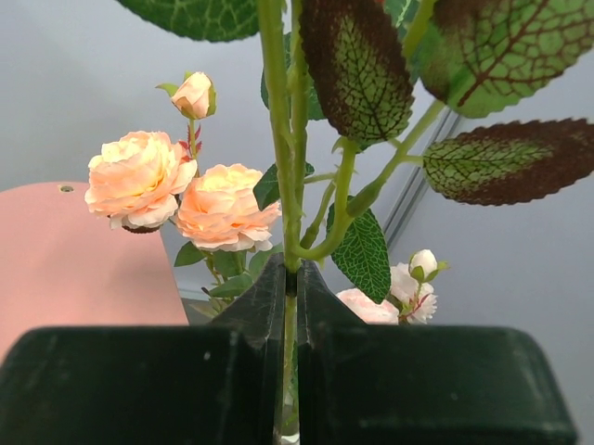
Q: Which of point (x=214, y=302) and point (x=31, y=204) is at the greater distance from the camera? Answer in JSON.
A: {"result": "point (x=31, y=204)"}
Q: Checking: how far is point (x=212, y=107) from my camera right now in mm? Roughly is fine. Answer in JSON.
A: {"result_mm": 244}
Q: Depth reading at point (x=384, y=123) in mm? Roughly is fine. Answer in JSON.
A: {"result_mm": 79}
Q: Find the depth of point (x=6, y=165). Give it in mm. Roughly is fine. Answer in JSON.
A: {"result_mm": 631}
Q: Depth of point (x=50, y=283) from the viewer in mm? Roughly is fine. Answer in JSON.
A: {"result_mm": 319}
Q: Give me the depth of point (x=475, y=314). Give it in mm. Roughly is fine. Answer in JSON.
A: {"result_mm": 539}
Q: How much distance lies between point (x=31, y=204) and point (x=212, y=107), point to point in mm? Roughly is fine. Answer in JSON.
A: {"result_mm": 281}
